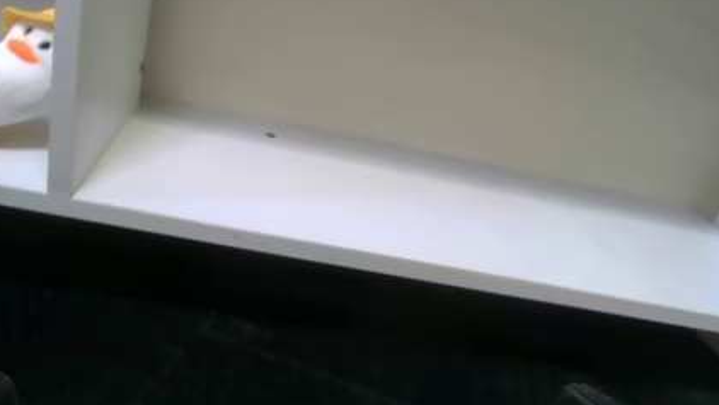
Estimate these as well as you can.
<question>What is the distance between the spot at (421,322) and the spot at (600,80), measured point to point? (Unit: meters)</question>
<answer>About 0.250m.</answer>
<question>Measure the straight-line distance from the spot at (57,85) to the spot at (341,72). (Unit: meters)</question>
<answer>About 0.245m.</answer>
<question>Need depth of the spot at (57,85) from the camera. (Unit: meters)</question>
<answer>About 0.258m.</answer>
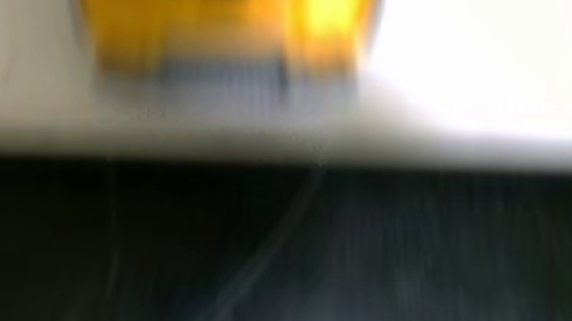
<question>What is the distance between the spot at (473,7) and the spot at (251,270), measured point to point? (Unit: meters)</question>
<answer>About 0.128m.</answer>
<question>Measure the straight-line distance from the spot at (179,246) to the spot at (182,302). (Unit: meters)</question>
<answer>About 0.023m.</answer>
<question>Need depth of the spot at (182,302) from the camera. (Unit: meters)</question>
<answer>About 0.220m.</answer>
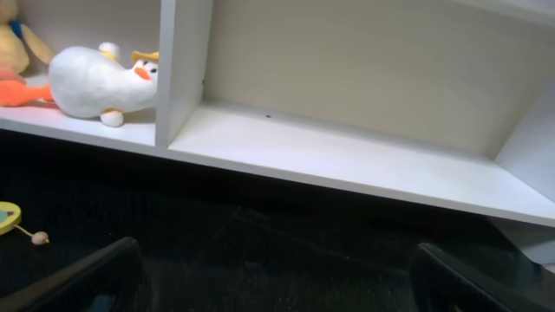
<question>What is the distance between the spot at (430,81) and the spot at (308,242), measured point to point? (Unit: meters)</question>
<answer>About 0.323m.</answer>
<question>Measure the straight-line distance from the spot at (158,204) to the spot at (359,221). (Unit: meters)</question>
<answer>About 0.278m.</answer>
<question>Need depth of the spot at (81,191) from the camera. (Unit: meters)</question>
<answer>About 0.356m.</answer>
